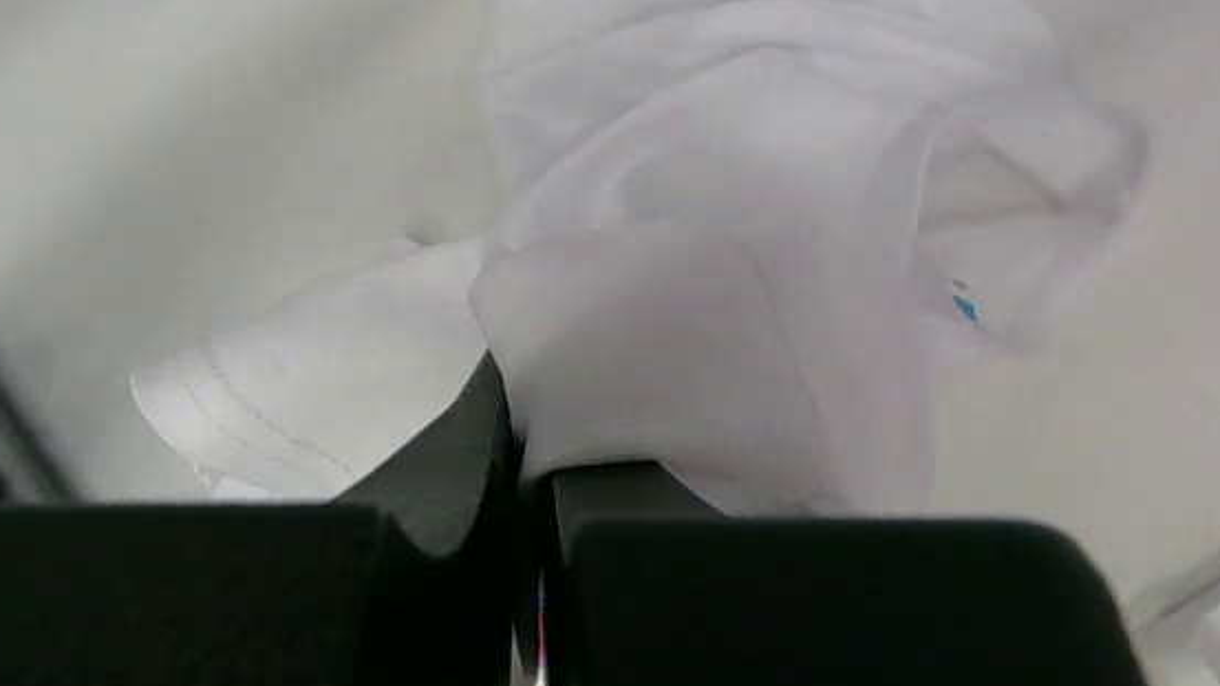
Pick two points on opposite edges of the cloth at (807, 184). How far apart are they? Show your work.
Physical size: about 25.5 cm
Opposite edges: (504, 163), (1127, 207)
Apparent size = sqrt((1127 - 504)^2 + (207 - 163)^2) = 625 px
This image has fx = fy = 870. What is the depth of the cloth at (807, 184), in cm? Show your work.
Distance from the camera = focal length * physical size / apparent size = 870 * 25.5 / 625 = 35.5 cm
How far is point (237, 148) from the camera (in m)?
0.425
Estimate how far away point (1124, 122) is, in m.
0.347
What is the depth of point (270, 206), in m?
0.413
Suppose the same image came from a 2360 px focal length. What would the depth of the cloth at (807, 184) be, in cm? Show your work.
Distance from the camera = focal length * physical size / apparent size = 2360 * 25.5 / 625 = 96.3 cm
